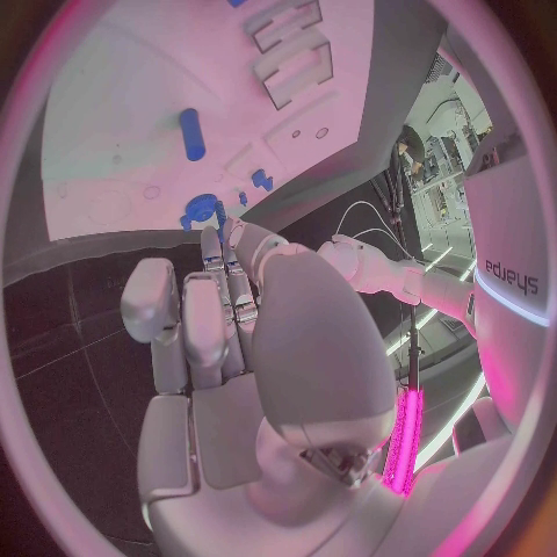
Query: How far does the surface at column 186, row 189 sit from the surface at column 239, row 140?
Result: roughly 100 mm
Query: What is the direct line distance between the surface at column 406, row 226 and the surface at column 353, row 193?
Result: roughly 871 mm
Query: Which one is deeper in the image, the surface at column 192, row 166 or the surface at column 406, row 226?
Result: the surface at column 406, row 226
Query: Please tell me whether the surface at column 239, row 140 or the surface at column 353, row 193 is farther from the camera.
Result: the surface at column 353, row 193
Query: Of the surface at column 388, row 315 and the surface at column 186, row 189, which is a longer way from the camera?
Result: the surface at column 388, row 315
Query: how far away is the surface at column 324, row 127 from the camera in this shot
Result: roughly 191 mm
